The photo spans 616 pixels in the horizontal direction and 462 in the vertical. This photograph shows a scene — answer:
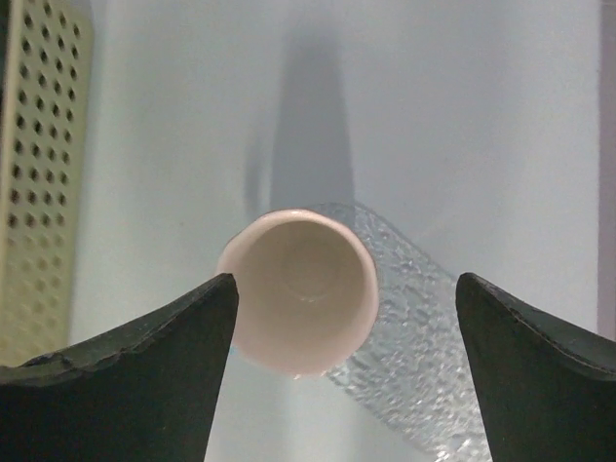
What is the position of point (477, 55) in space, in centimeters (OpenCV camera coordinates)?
(12.9, -13.4, 30.6)

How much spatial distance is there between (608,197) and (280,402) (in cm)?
30.2

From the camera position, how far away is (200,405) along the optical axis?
0.115 meters

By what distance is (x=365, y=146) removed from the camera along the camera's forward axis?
316 millimetres

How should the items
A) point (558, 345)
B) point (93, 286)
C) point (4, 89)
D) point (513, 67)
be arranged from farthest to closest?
point (93, 286) > point (513, 67) > point (4, 89) > point (558, 345)

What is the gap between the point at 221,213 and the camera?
1.072ft

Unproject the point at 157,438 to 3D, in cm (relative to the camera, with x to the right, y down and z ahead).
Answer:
(-3.1, 4.3, 9.0)

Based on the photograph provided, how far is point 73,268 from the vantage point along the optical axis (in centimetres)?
33.5

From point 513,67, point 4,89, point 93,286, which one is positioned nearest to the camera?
point 4,89

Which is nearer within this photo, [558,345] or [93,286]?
[558,345]

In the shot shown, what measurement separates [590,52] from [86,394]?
1.236 feet

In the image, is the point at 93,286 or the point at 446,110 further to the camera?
the point at 93,286

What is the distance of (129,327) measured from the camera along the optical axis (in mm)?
98

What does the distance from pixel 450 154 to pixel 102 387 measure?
0.290 metres

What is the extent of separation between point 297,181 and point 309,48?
0.101m

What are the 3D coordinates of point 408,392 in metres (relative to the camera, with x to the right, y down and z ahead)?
(0.078, 0.125, 0.318)

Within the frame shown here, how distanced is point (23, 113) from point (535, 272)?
358 mm

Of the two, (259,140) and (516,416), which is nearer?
(516,416)

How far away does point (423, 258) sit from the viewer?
12.34 inches

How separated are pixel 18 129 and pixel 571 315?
39.4cm

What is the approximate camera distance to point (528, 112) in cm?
30.4

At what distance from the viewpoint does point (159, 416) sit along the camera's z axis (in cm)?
9.1

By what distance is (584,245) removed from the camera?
302 millimetres
